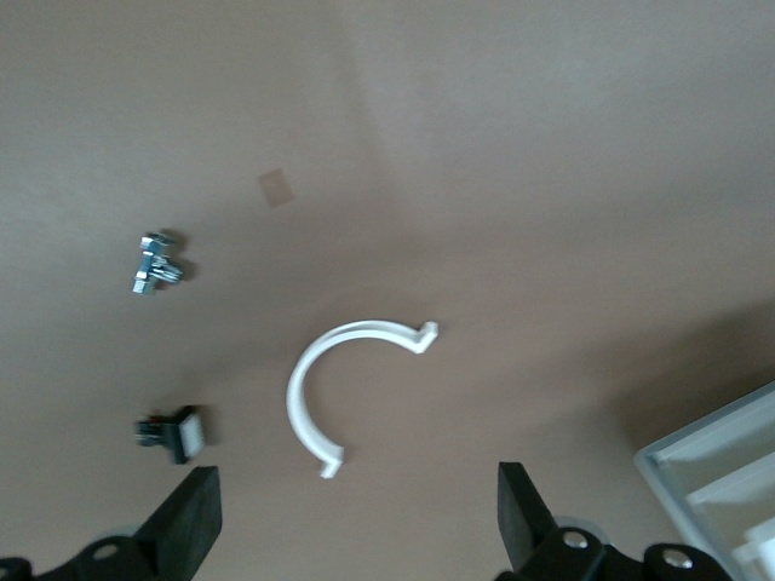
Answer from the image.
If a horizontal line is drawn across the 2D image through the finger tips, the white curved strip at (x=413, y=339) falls above it.
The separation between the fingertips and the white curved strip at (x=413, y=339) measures 28 cm.
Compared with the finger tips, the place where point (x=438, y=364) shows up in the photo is higher.
